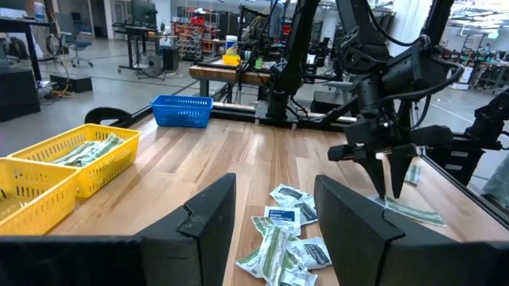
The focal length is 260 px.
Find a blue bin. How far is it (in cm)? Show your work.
Location: (183, 111)
Edges: (152, 110), (210, 112)
Size in the image = sqrt((210 - 152)**2 + (112 - 110)**2) = 58 px
Real size ~ 14.3 cm
Depth = focal length * real size / size in the image = 260 * 14.3 / 58 = 64.1 cm
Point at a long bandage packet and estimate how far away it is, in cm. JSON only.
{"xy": [308, 249], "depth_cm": 31.6}
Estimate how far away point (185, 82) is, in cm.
416.4
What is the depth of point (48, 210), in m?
0.298
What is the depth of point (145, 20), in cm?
401.7
